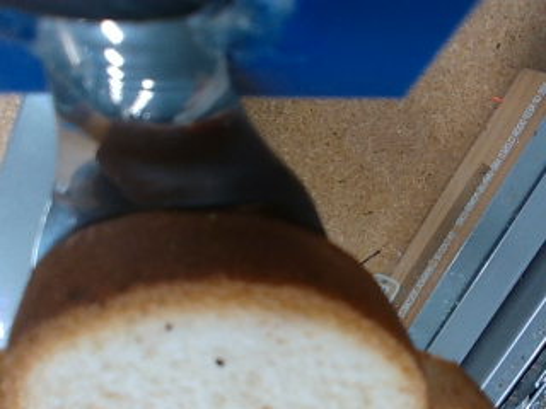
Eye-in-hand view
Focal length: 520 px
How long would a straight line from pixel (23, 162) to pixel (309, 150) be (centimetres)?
12.2
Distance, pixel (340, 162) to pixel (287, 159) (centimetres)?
2.5
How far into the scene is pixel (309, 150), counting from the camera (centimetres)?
23.8
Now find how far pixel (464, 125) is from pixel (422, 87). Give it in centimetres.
2.7
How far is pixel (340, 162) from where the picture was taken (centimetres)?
24.1
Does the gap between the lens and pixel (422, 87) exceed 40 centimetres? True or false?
False.
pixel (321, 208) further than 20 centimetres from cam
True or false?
True.
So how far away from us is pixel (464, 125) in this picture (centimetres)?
23.9
